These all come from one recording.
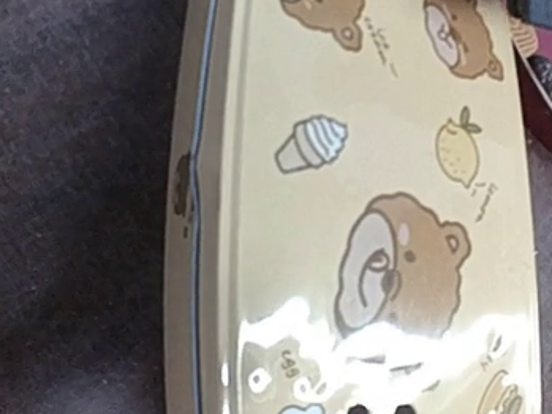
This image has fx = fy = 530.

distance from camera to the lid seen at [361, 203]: 14.4 cm
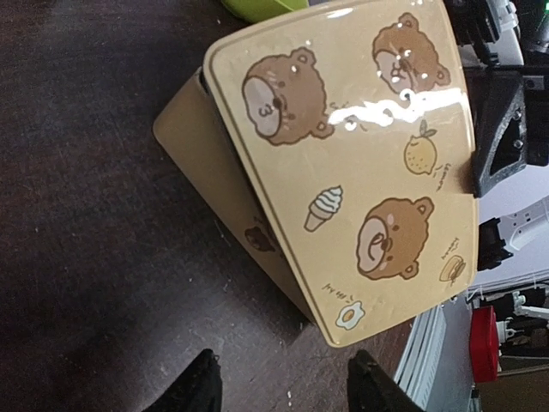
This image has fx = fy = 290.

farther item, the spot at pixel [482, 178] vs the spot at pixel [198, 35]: The spot at pixel [198, 35]
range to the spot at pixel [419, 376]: 32.4 cm
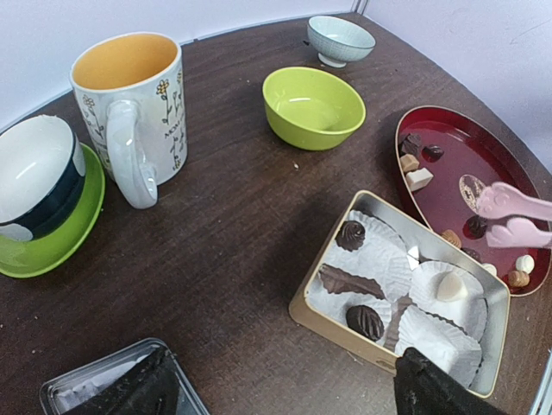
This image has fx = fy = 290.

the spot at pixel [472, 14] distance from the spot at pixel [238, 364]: 77.4 cm
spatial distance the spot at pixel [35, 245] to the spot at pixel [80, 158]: 9.5 cm
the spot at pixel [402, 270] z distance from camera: 25.9 cm
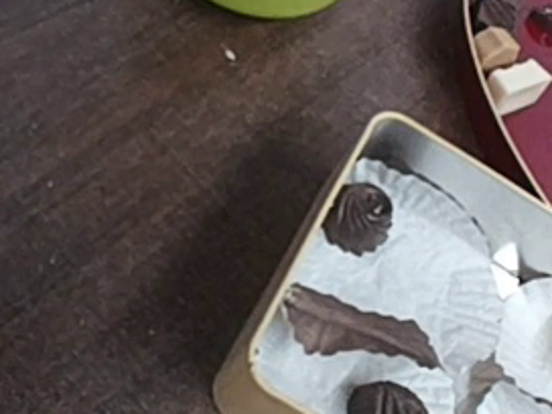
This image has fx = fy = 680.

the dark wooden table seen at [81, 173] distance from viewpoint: 25.3 cm
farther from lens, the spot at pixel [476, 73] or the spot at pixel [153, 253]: The spot at pixel [476, 73]
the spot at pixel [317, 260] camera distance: 25.9 cm
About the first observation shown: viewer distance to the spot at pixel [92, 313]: 15.6 cm
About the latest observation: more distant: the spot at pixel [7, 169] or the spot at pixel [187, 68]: The spot at pixel [187, 68]
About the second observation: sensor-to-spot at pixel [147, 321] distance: 12.2 cm
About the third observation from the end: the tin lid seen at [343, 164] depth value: 12.5 cm
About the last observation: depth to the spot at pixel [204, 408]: 22.7 cm
